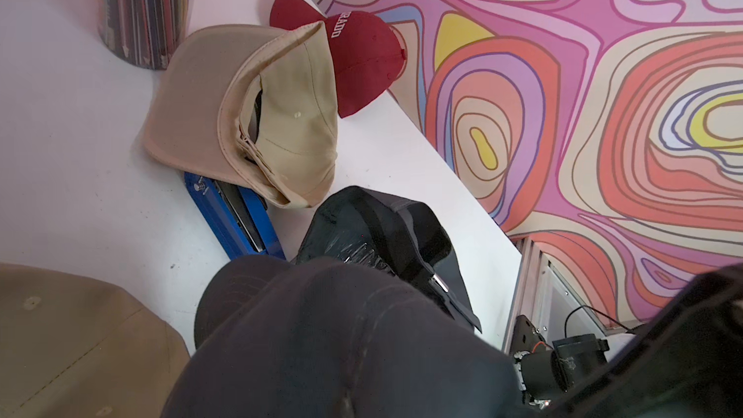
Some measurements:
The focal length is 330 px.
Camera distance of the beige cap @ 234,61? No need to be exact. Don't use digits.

Thirty-seven centimetres

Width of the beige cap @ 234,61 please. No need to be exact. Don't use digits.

Twenty-two centimetres

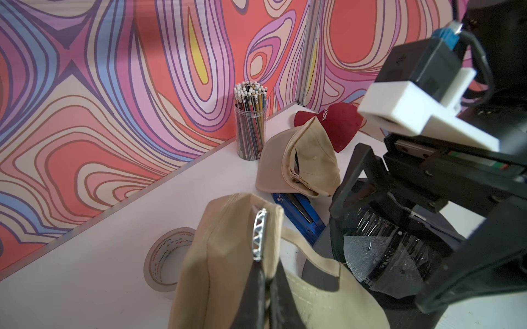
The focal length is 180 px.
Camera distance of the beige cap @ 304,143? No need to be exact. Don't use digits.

Forty-eight centimetres

